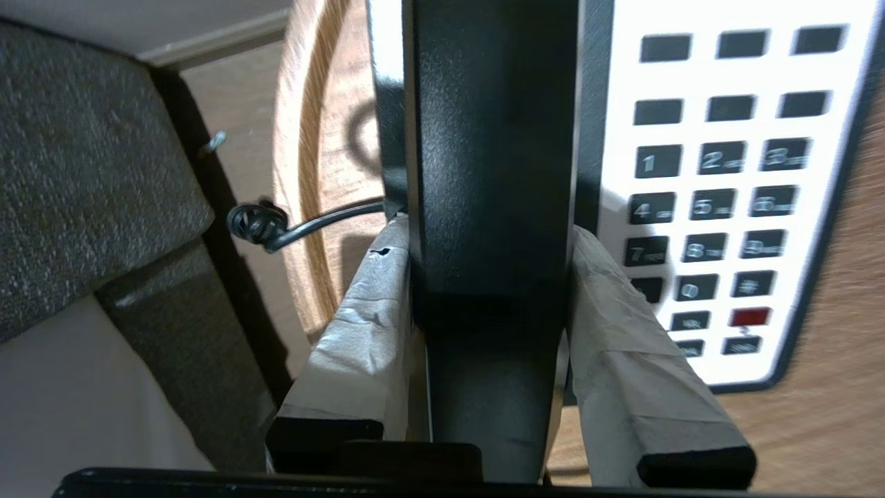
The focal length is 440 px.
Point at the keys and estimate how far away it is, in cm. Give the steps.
Location: (720, 208)
Opposite edges: (692, 205), (733, 203)
Span in pixels = √((733 − 692)² + (205 − 203)²) = 41 px
Physical span ≈ 1.4 cm
Depth = focal length × physical span / span in pixels = 440 × 1.4 / 41 = 15.0 cm
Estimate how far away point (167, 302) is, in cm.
57.6
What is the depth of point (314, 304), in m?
0.196
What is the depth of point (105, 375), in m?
0.442
